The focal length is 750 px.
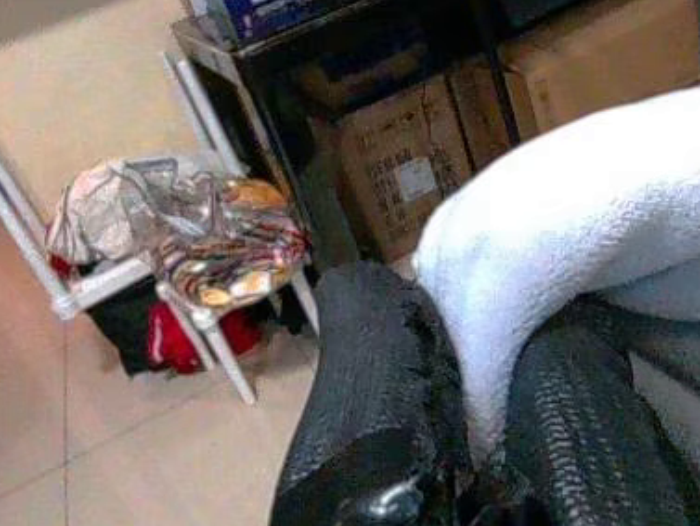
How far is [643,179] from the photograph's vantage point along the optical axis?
73mm

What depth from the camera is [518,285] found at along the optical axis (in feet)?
0.24

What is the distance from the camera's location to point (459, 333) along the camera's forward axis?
75mm

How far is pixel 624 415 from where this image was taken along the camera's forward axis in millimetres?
65

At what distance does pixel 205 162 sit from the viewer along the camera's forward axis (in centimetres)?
156.4

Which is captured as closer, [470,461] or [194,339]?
[470,461]

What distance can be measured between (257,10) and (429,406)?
4.698 ft

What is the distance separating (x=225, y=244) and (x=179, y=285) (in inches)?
4.78

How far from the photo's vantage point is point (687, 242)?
0.253ft

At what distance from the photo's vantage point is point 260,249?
132.9 cm

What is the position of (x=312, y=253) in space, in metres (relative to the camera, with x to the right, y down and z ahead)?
(-0.064, -0.018, 1.360)

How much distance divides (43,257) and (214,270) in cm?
45.1

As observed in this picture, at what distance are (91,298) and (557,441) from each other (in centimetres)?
160.5

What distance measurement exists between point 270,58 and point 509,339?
3.839 feet

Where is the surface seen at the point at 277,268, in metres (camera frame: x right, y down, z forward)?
(-0.124, 0.009, 1.329)

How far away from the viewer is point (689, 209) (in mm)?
74

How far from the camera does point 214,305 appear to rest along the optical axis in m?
1.34

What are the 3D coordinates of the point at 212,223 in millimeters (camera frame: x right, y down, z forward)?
(-229, -67, 1280)

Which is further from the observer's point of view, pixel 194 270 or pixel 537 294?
pixel 194 270
